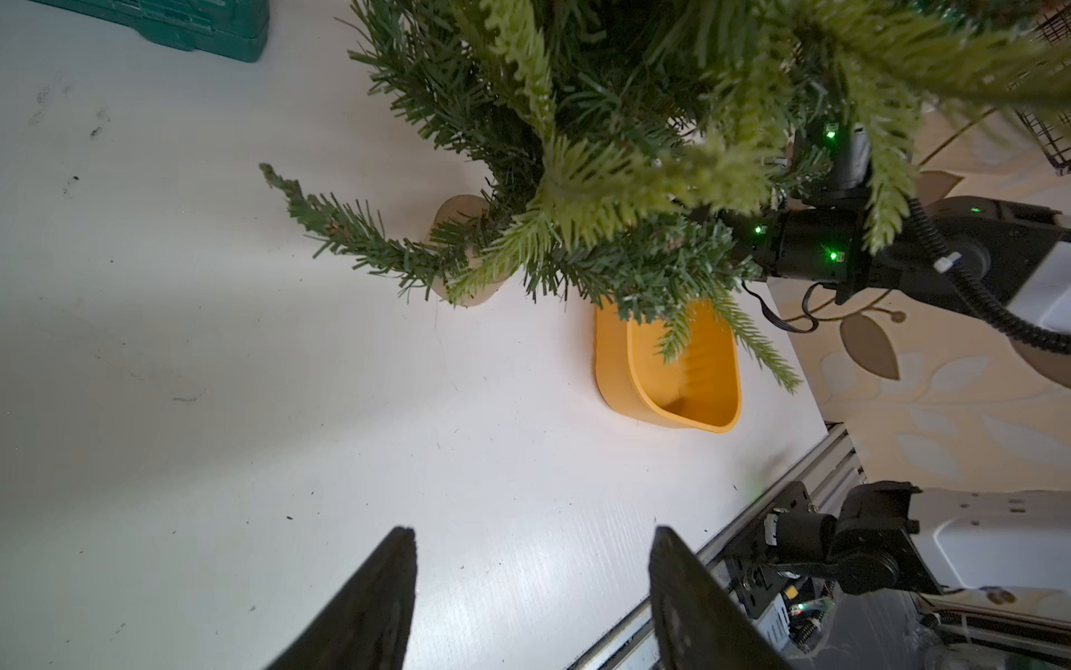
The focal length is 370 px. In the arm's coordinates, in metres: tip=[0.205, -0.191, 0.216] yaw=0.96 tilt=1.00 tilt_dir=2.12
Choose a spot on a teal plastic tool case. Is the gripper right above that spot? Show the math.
Teal plastic tool case: at (221, 26)
Where the gripper would land: (376, 523)
Offset right in the picture ≈ -0.162 m
Offset up in the picture ≈ 0.301 m
Picture right, in the arm's axes = (cos(yaw), sin(yaw)) = (cos(0.96), sin(0.96)) = (0.574, 0.819)
Picture up, in the arm's axes = (-sin(yaw), cos(yaw)) = (-0.819, 0.574)
Move = offset right × picture right + offset up × picture up = -0.162 × (0.574, 0.819) + 0.301 × (-0.819, 0.574) = (-0.340, 0.040) m
New position = tip + move = (0.205, -0.191) + (-0.340, 0.040) = (-0.135, -0.151) m
Length of the move = √((-0.340)² + 0.040²) = 0.342 m
Lined up (within 0.02 m)? 0.342 ≥ 0.02, so no
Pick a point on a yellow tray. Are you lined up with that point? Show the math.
Yellow tray: at (686, 394)
Where the gripper would land: (376, 523)
Offset right in the picture ≈ 0.325 m
Offset up in the picture ≈ 0.126 m
Picture right, in the arm's axes = (cos(yaw), sin(yaw)) = (cos(0.96), sin(0.96)) = (0.574, 0.819)
Picture up, in the arm's axes = (-sin(yaw), cos(yaw)) = (-0.819, 0.574)
Move = offset right × picture right + offset up × picture up = 0.325 × (0.574, 0.819) + 0.126 × (-0.819, 0.574) = (0.083, 0.338) m
New position = tip + move = (0.205, -0.191) + (0.083, 0.338) = (0.288, 0.147) m
Length of the move = √(0.083² + 0.338²) = 0.348 m
Lined up (within 0.02 m)? 0.348 ≥ 0.02, so no
